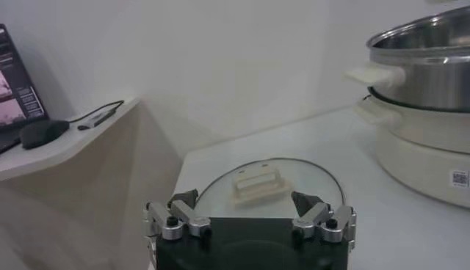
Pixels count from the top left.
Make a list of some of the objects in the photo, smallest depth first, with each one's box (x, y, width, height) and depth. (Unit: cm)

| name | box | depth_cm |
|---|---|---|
| stainless steel steamer basket | [352, 6, 118, 106] | 27.7 |
| white electric steamer pot | [347, 7, 123, 200] | 29.1 |
| glass pot lid | [195, 158, 149, 60] | 43.5 |
| black computer mouse | [20, 120, 50, 29] | 46.9 |
| laptop | [0, 24, 48, 129] | 62.1 |

